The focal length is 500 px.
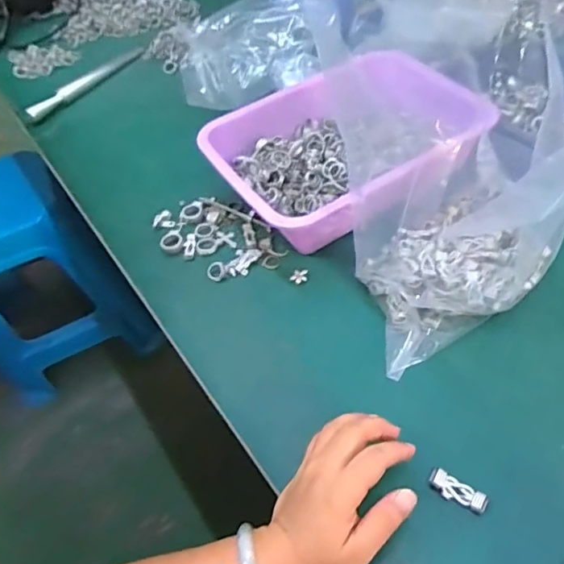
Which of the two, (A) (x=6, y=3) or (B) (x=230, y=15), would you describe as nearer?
(B) (x=230, y=15)

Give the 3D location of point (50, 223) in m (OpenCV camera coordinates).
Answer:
(-0.489, -0.122, 1.131)

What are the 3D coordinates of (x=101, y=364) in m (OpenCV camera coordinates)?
(-0.452, 0.214, 1.319)

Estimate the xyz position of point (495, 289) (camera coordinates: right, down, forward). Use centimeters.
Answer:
(20.5, 0.8, 45.8)

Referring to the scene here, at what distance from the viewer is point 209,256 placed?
585 mm

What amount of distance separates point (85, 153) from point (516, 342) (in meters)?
0.63

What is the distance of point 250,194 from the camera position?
0.50m

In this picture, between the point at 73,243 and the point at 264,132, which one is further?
the point at 73,243

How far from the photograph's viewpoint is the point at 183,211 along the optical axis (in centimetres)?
62.9

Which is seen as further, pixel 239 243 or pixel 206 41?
pixel 206 41

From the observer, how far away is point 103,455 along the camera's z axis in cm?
127.1

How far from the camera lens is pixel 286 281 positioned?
54.3 centimetres

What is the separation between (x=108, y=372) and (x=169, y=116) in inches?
29.87

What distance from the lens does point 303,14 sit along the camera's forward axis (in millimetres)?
777

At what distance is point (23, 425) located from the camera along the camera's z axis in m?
1.30

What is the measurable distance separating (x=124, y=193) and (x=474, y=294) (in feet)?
1.50

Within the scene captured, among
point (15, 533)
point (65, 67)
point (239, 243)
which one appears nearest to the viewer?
point (239, 243)

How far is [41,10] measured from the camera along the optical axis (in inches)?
42.08

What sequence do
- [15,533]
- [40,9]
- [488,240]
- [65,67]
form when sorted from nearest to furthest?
[488,240]
[65,67]
[40,9]
[15,533]

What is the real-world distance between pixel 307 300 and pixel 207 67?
0.42m

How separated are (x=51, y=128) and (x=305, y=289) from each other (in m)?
0.53

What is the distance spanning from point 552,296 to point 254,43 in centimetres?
56.8

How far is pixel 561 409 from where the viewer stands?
1.324 feet
